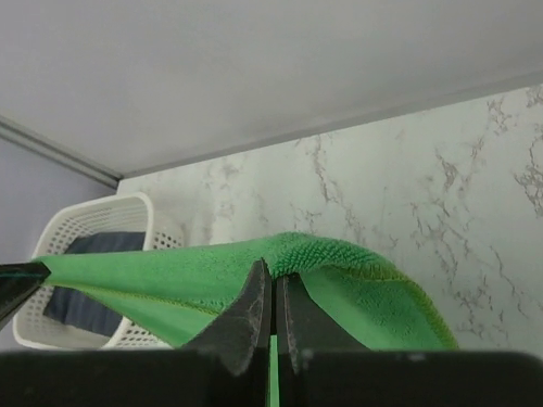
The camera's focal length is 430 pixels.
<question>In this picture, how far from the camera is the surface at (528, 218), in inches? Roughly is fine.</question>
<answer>About 14 inches</answer>
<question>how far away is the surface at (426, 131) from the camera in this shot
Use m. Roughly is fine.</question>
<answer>About 0.47 metres</answer>
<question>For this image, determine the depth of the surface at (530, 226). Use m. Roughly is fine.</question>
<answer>About 0.36 metres</answer>
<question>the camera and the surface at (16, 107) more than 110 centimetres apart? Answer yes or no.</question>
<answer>No</answer>
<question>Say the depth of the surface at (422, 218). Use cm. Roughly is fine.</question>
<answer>About 43 centimetres</answer>
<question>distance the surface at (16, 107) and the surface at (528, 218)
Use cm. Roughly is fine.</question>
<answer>About 74 centimetres</answer>
